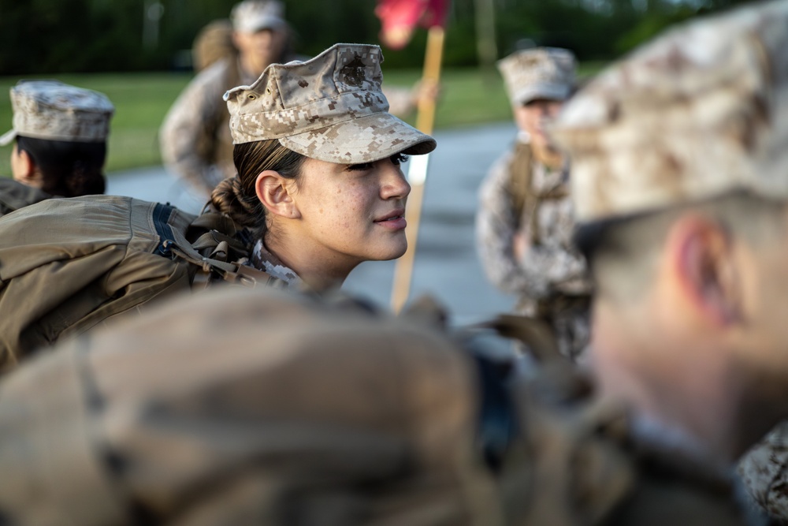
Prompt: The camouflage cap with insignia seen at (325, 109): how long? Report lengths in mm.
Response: 277 mm.

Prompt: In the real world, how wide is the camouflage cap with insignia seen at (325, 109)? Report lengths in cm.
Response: 15 cm.

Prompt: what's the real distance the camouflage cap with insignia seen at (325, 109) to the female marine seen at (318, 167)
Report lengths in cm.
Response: 8 cm.

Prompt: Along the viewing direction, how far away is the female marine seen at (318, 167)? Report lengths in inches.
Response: 70 in.

